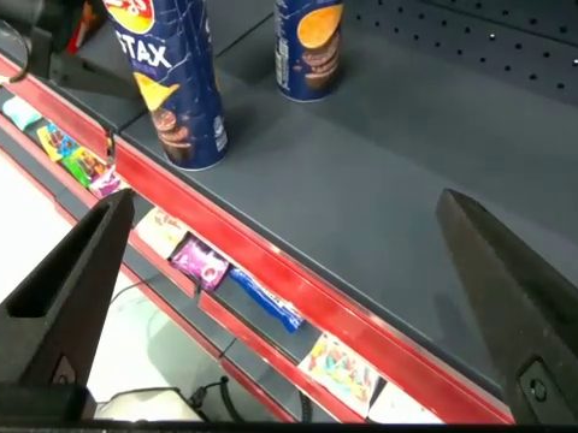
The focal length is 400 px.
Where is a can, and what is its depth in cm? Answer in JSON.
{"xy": [161, 25], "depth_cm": 24.2}
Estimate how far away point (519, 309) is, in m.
0.085
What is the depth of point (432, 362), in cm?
26.4
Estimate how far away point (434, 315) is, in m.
0.277
